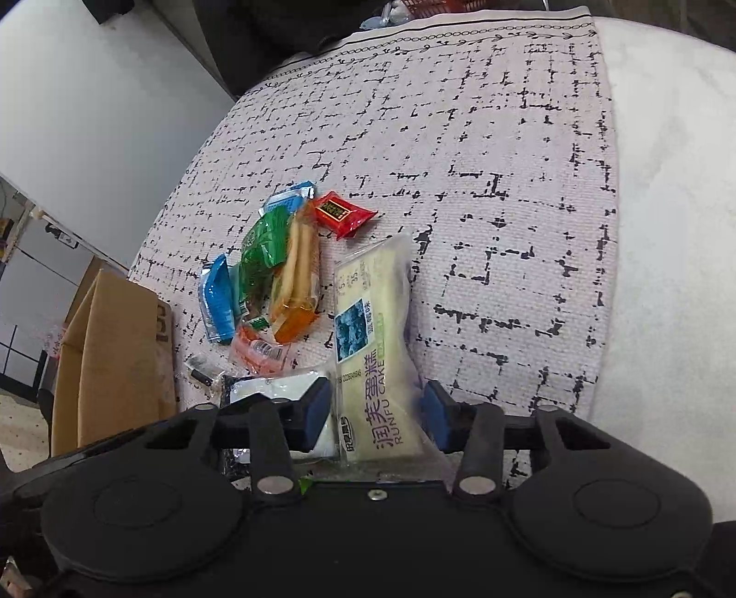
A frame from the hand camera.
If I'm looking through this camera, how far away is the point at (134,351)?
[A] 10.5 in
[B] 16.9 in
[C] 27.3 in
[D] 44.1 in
[A] 10.5 in
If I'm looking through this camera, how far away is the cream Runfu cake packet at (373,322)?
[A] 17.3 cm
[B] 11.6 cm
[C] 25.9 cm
[A] 17.3 cm
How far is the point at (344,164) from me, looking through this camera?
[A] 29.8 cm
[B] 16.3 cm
[A] 29.8 cm
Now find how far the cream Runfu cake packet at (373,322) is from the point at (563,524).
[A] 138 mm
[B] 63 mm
[A] 138 mm
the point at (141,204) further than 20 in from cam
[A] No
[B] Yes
[B] Yes
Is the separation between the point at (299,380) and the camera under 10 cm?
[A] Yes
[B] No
[B] No
